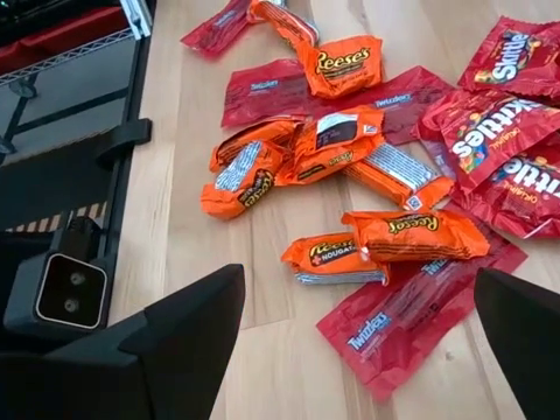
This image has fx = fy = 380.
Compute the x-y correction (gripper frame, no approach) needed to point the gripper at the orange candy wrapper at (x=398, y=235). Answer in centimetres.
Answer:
right by 2.7, down by 2.5
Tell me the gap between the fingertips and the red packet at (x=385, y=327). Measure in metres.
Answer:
0.101
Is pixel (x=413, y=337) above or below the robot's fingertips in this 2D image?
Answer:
below
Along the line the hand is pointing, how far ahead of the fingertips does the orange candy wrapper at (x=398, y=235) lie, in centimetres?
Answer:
8.5
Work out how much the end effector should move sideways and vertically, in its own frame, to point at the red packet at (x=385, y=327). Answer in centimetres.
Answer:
right by 2.1, down by 7.1
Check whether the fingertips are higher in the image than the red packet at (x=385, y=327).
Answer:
yes
